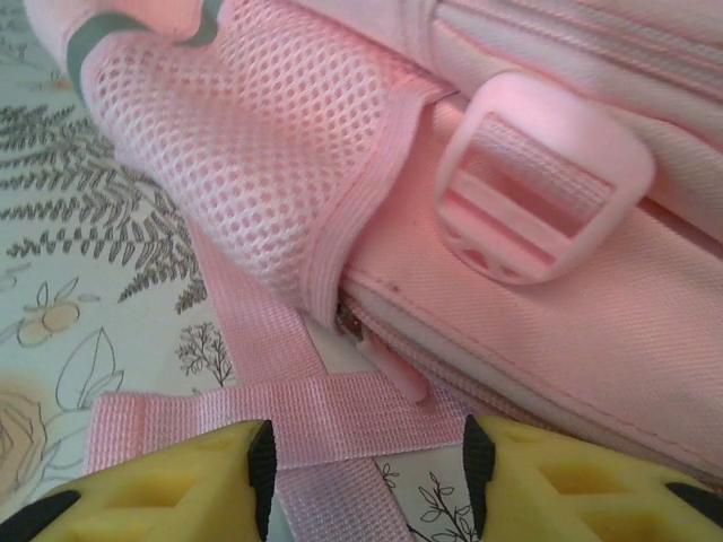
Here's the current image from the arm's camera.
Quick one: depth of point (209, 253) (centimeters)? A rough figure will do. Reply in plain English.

Roughly 16cm from the viewpoint.

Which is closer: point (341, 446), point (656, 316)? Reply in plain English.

Point (656, 316) is closer.

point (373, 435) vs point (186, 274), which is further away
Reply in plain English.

Point (186, 274) is deeper.

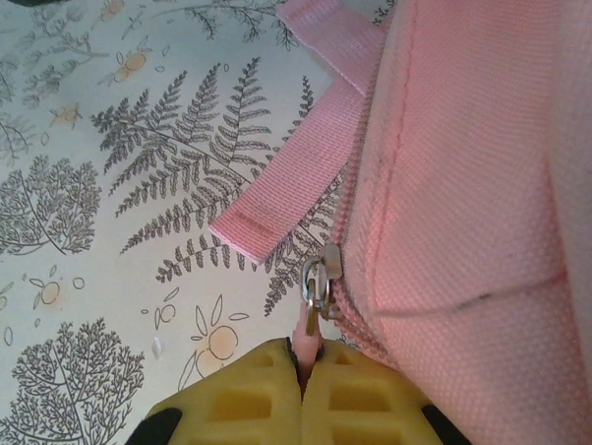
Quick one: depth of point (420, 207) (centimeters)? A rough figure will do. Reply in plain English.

Roughly 9cm from the viewpoint.

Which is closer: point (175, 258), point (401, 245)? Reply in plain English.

Point (401, 245) is closer.

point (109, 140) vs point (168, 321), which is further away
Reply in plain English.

Point (109, 140) is deeper.

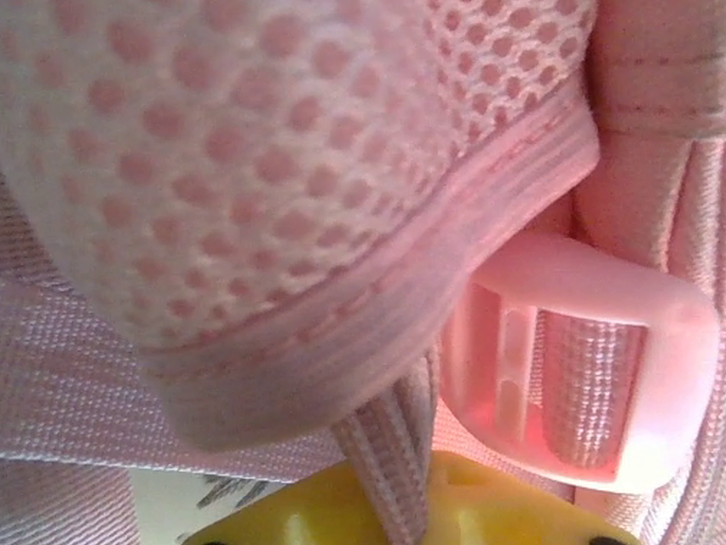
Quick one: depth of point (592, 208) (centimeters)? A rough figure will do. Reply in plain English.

Roughly 7cm from the viewpoint.

